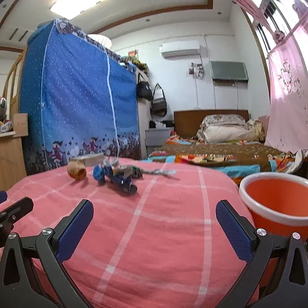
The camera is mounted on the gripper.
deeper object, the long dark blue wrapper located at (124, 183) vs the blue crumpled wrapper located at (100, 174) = blue crumpled wrapper
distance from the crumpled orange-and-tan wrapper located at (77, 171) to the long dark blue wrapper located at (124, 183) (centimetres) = 16
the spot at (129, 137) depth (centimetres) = 175
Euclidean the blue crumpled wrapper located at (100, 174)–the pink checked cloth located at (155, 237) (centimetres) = 20
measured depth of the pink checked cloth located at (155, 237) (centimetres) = 17
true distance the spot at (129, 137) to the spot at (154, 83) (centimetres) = 161
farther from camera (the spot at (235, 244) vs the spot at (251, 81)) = spot at (251, 81)
